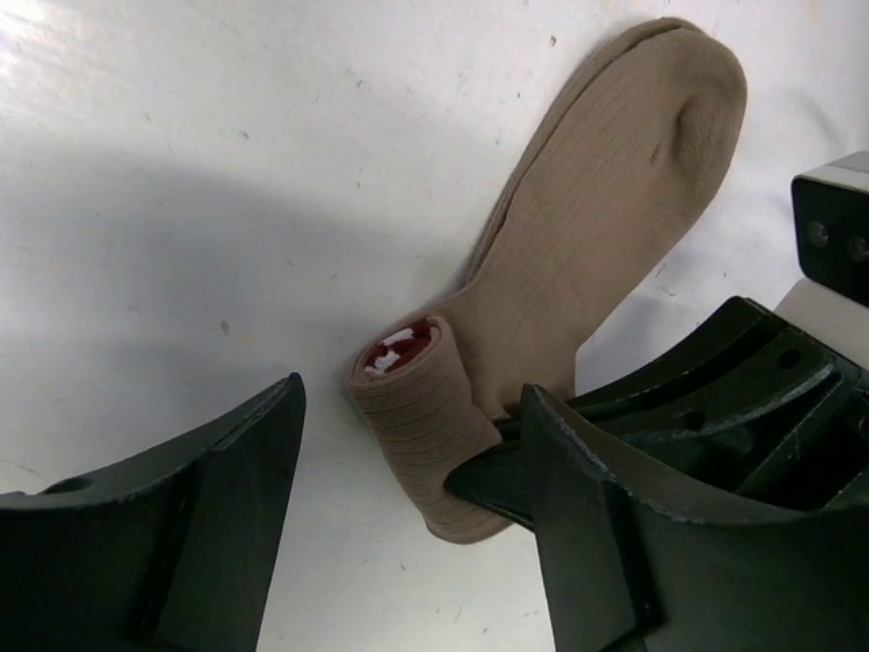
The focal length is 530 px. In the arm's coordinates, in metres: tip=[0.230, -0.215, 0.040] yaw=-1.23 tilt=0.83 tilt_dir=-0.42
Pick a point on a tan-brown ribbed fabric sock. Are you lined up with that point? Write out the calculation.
Tan-brown ribbed fabric sock: at (626, 159)
Spot straight below the gripper: (388, 378)
Error right in the picture ≈ 0.105 m
Error up in the picture ≈ 0.063 m
Picture right, in the arm's axes = (cos(yaw), sin(yaw)) = (cos(-1.23), sin(-1.23)) = (0.334, -0.942)
Picture up, in the arm's axes = (-sin(yaw), cos(yaw)) = (0.942, 0.334)
Move = error right · picture right + error up · picture up = 0.105 · (0.334, -0.942) + 0.063 · (0.942, 0.334) = (0.094, -0.078) m
Target = tip + move = (0.230, -0.215) + (0.094, -0.078) = (0.324, -0.293) m
Distance to move = √(0.094² + (-0.078)²) = 0.122 m
Lined up (within 0.02 m)? 0.122 ≥ 0.02, so no
